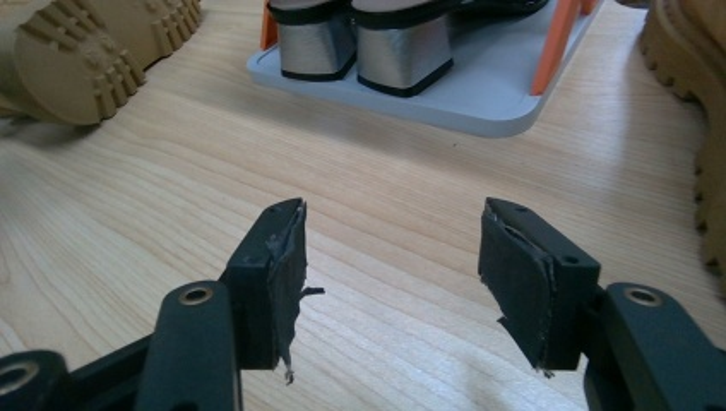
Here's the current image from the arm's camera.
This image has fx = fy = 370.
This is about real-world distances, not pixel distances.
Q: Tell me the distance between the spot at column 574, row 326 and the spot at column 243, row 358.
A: 6.5 centimeters.
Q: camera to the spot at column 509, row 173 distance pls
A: 19.5 centimeters.
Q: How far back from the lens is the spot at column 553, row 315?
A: 7.1 centimeters.
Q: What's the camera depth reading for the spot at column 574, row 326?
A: 7.1 centimeters.
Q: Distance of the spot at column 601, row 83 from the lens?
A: 23.0 centimeters.
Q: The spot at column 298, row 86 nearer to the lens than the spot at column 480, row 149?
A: No.
